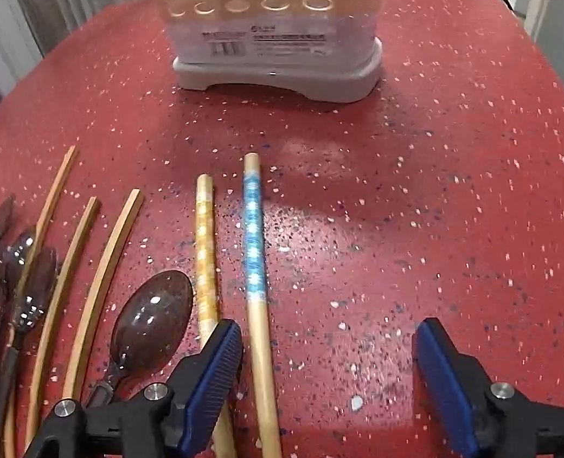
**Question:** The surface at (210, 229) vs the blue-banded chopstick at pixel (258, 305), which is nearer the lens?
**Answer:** the blue-banded chopstick at pixel (258, 305)

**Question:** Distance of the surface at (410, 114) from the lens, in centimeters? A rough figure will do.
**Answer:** 18 cm

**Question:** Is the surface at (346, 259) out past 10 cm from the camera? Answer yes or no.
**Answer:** yes

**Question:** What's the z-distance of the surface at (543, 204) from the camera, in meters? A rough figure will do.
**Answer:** 0.14 m

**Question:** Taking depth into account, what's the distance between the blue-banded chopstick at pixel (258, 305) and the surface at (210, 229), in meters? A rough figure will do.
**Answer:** 0.05 m

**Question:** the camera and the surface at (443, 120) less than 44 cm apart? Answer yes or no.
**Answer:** yes

